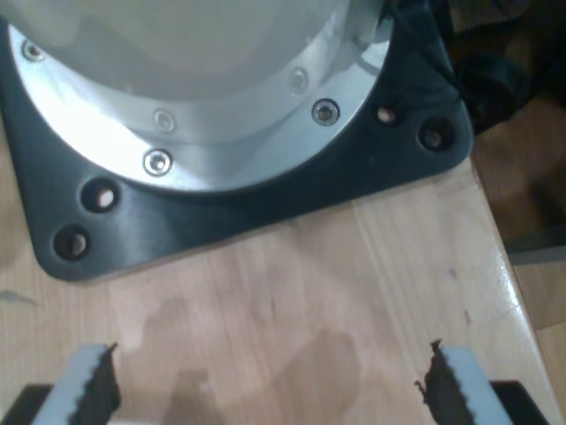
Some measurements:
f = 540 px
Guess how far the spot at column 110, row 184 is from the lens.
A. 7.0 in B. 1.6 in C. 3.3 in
A

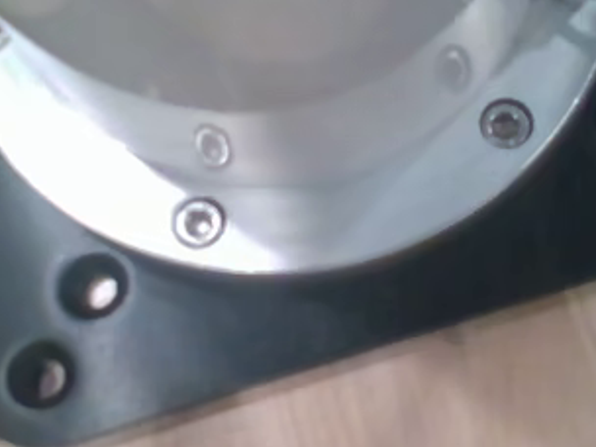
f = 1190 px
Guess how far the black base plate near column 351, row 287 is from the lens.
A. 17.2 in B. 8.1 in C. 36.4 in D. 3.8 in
B

